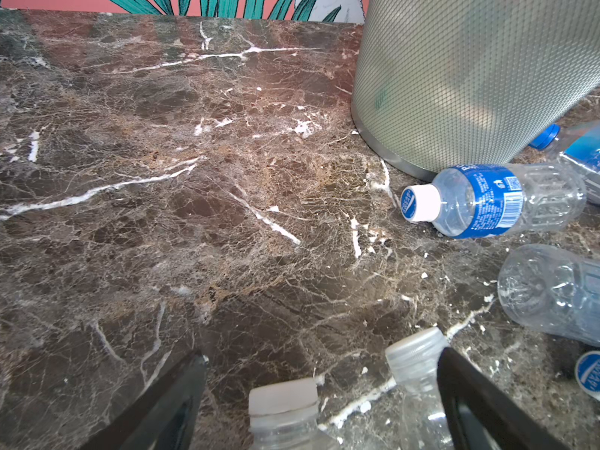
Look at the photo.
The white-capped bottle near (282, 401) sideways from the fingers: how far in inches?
left by 0.7

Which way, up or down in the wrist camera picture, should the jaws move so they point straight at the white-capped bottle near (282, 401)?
down

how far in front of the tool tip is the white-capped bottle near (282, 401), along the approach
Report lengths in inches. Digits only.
0.8

